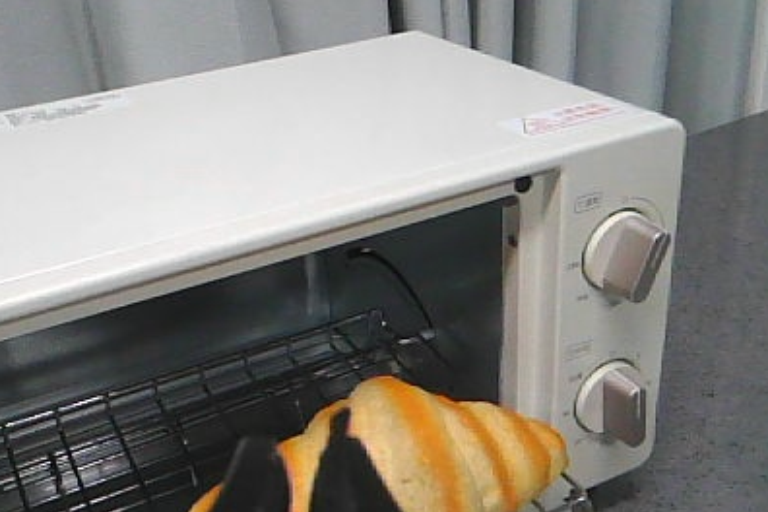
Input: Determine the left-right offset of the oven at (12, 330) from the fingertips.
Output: Close to 3.4 inches left.
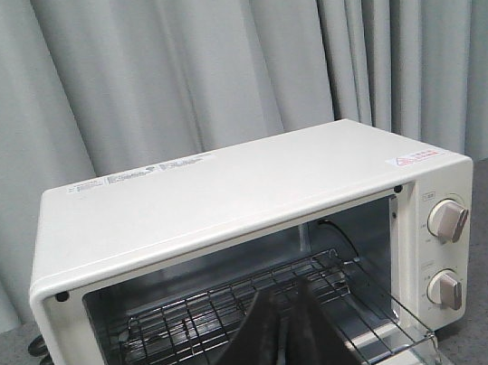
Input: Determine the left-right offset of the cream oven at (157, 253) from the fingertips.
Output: Close to 3.2 inches left.
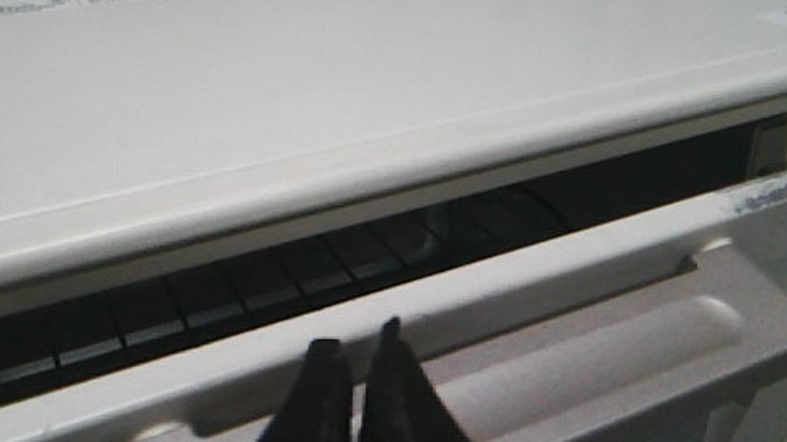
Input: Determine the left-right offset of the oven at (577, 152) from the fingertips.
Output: Close to 2.2 inches right.
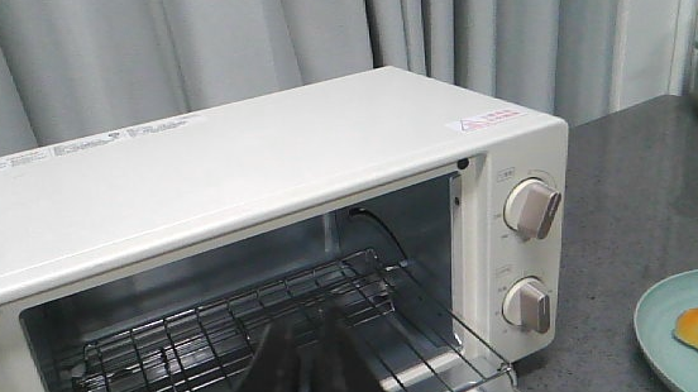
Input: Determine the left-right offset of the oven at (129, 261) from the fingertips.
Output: Close to 3.2 inches left.
